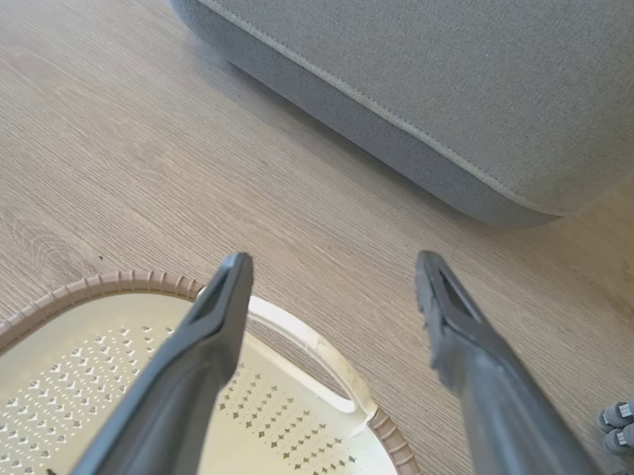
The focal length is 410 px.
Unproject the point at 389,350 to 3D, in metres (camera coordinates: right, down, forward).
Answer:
(0.072, 0.112, 0.411)

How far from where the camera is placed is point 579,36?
0.282m

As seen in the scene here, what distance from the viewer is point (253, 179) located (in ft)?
1.558

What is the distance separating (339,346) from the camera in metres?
0.399

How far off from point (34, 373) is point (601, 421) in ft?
1.508

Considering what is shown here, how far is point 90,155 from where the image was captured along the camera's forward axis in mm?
436

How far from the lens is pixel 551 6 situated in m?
0.279

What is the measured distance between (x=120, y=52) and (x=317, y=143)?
10.77 inches

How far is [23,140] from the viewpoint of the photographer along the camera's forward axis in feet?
1.396

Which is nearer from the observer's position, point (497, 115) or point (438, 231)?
point (497, 115)

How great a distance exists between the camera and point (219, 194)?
452mm

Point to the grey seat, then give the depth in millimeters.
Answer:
(451, 33), 324 millimeters

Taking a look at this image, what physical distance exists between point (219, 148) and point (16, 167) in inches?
7.70

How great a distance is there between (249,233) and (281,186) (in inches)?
2.99

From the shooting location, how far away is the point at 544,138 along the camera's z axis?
1.125ft

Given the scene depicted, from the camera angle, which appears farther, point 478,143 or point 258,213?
point 258,213

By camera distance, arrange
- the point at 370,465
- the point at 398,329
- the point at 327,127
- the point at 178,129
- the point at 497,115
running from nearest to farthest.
the point at 370,465 < the point at 497,115 < the point at 398,329 < the point at 178,129 < the point at 327,127

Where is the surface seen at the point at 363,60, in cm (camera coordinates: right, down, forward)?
(4.4, -17.1, 38.1)
